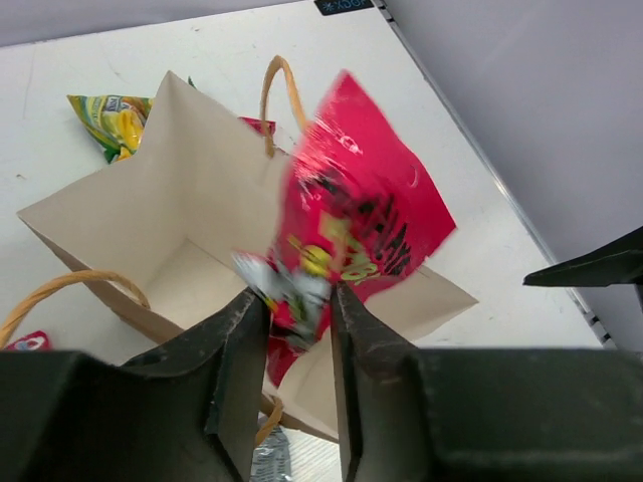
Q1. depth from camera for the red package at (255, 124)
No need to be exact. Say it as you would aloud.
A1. Five hundred twenty-one millimetres

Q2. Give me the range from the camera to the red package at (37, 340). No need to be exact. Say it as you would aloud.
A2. Three hundred sixty-nine millimetres

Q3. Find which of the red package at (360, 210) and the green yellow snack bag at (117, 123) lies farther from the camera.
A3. The green yellow snack bag

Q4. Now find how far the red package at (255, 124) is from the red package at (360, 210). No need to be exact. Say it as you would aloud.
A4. Four hundred twenty-one millimetres

